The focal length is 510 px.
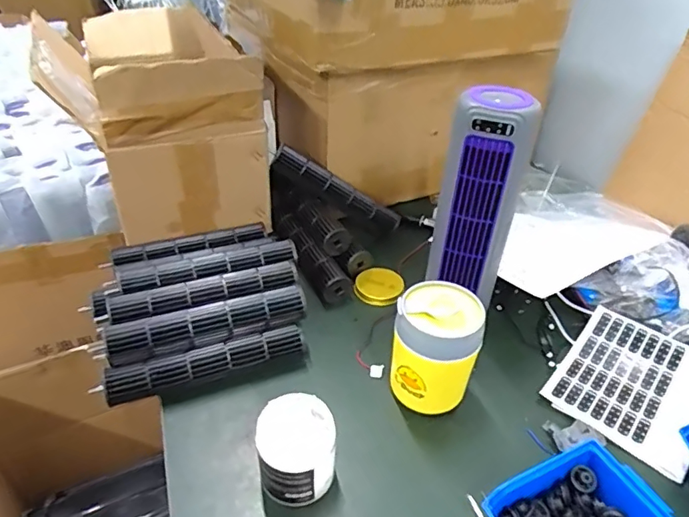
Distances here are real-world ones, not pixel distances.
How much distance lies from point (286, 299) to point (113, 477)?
77.8 cm

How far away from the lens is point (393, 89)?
815mm

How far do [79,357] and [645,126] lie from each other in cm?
106.3

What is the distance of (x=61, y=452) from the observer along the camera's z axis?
1031mm

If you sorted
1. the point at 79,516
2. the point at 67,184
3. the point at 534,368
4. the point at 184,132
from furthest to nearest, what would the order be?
the point at 67,184 > the point at 79,516 > the point at 184,132 > the point at 534,368

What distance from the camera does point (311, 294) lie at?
731 millimetres

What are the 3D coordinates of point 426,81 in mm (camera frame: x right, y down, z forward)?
(132, -283, 820)

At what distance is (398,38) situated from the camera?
2.472ft

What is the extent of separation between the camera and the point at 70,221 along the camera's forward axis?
3.857ft

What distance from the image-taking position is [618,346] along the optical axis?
669mm

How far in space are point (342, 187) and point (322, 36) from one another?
231 mm

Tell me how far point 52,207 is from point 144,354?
0.755 m

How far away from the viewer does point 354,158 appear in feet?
2.952

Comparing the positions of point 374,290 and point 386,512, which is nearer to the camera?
point 386,512

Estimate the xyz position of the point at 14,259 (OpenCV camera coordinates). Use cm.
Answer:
(-77.2, 0.2, 119.7)

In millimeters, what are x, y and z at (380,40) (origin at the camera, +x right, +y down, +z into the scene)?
(52, -316, 743)

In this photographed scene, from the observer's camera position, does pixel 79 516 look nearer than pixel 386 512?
No

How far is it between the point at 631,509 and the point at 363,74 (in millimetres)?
638

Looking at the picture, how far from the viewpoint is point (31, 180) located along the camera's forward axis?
119.0 centimetres

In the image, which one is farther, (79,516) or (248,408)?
(79,516)

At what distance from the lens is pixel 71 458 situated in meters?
1.048

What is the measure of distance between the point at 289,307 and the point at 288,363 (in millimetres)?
69

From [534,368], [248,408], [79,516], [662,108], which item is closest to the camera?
[248,408]
